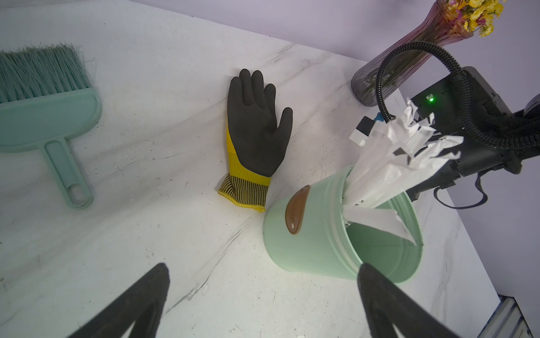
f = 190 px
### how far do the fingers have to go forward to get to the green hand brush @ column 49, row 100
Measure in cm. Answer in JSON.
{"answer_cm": 16.4}

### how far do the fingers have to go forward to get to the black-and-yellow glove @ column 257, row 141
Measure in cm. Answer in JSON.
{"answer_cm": 23.4}

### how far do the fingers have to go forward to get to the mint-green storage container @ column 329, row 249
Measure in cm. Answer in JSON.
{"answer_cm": 5.8}

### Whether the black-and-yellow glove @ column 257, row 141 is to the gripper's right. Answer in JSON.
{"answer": false}

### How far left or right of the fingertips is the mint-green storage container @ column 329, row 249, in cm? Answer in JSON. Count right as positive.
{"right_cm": 5.7}

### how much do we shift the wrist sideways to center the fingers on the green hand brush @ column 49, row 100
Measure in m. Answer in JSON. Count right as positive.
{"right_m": -0.248}

